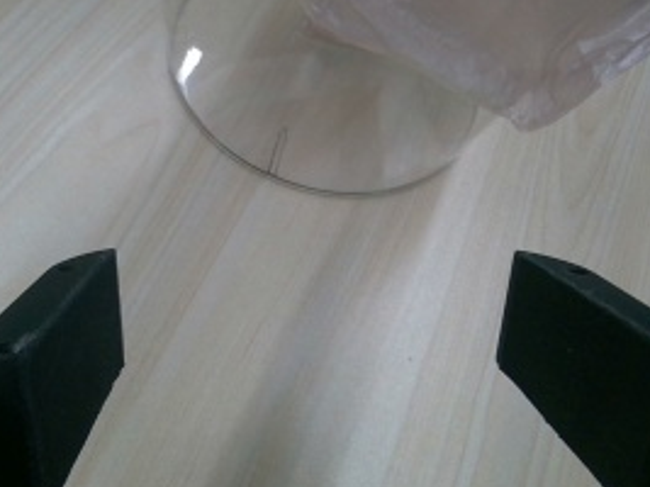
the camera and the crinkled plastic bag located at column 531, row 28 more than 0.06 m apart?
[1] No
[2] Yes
[2] Yes
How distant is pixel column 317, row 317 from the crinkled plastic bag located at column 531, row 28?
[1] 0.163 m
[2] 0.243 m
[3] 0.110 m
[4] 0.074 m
[3] 0.110 m
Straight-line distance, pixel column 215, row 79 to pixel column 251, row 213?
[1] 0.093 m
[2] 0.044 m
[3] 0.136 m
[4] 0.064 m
[4] 0.064 m
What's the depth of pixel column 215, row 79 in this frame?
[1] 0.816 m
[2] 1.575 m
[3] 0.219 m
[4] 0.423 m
[3] 0.219 m
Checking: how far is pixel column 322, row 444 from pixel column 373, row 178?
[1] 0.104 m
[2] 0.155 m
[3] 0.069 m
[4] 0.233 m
[1] 0.104 m
